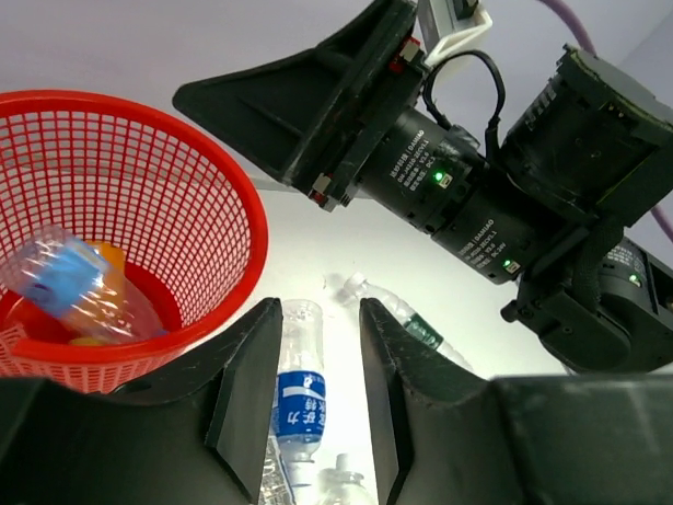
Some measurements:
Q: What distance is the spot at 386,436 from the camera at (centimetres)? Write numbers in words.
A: Eight centimetres.
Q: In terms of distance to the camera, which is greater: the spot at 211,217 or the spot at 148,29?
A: The spot at 148,29.
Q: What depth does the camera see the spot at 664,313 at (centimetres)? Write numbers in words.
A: Twenty-two centimetres.
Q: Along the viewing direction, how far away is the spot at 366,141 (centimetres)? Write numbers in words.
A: Twenty-one centimetres.
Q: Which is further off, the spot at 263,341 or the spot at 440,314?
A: The spot at 440,314.
